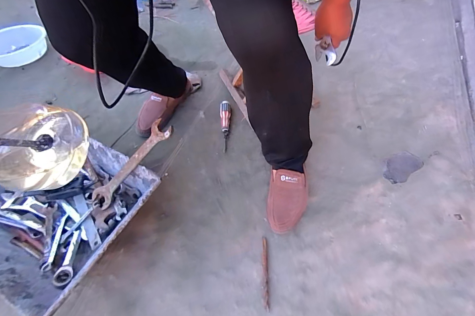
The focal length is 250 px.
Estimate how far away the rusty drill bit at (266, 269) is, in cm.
55.7
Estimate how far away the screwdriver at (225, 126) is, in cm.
81.0
